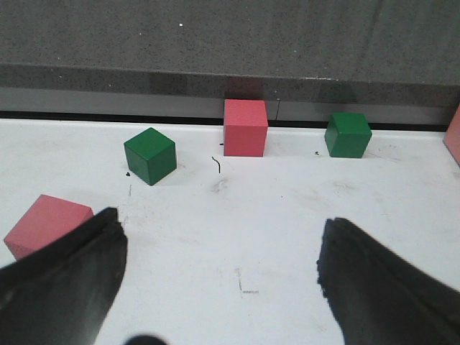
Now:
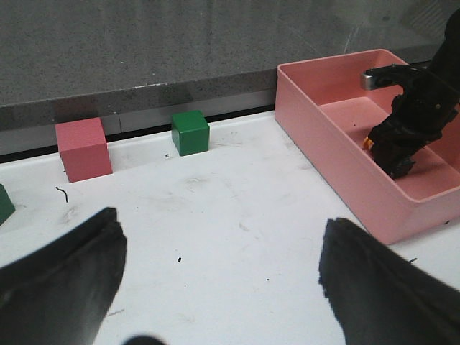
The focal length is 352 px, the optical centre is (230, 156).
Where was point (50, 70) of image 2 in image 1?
[230, 48]
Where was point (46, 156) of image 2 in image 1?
[207, 126]
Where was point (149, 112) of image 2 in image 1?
[309, 105]
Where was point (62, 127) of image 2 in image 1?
[230, 103]
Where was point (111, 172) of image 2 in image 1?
[262, 155]
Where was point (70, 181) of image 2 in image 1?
[224, 154]
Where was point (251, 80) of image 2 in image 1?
[430, 94]
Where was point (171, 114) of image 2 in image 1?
[330, 112]
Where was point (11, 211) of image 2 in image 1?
[173, 168]
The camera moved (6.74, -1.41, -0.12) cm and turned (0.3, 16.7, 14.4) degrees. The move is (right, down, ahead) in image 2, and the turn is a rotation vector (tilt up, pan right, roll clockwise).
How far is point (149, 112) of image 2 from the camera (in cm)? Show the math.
Same point in image 1: (309, 105)
Lens distortion: small
Corrected for the turn = (309, 105) rotated by (-0.3, -16.7, -14.4) degrees = (191, 103)
Disparity in x = 191 - 149 = 42 px
Pixels from centre = 191 - 230 = -39 px
Depth = (focal length * move right - pixels from centre * move ahead) / disparity = (352 * 6.74 - (-39) * (-0.12)) / 42 = (2372.48 - 4.68) / 42 = 2367.8 / 42 = 56.4 cm
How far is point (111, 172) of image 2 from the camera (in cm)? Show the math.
Same point in image 1: (262, 155)
Lens distortion: small
Corrected for the turn = (262, 155) rotated by (-0.3, -16.7, -14.4) degrees = (158, 162)
Disparity in x = 158 - 111 = 47 px
Pixels from centre = 158 - 230 = -72 px
Depth = (focal length * move right - pixels from centre * move ahead) / disparity = (352 * 6.74 - (-72) * (-0.12)) / 47 = (2372.48 - 8.64) / 47 = 2363.84 / 47 = 50.3 cm
